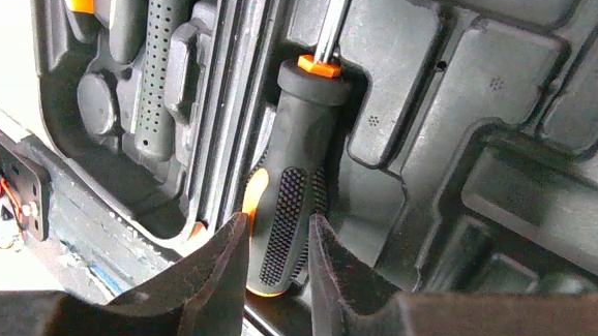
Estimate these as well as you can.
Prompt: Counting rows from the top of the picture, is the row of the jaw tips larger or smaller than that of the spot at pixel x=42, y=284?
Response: smaller

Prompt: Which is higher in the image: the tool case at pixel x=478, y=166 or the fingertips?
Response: the tool case at pixel x=478, y=166

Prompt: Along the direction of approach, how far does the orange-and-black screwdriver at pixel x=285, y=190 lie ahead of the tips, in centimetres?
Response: 0.7

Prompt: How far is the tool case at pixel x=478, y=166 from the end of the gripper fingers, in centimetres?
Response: 7.1

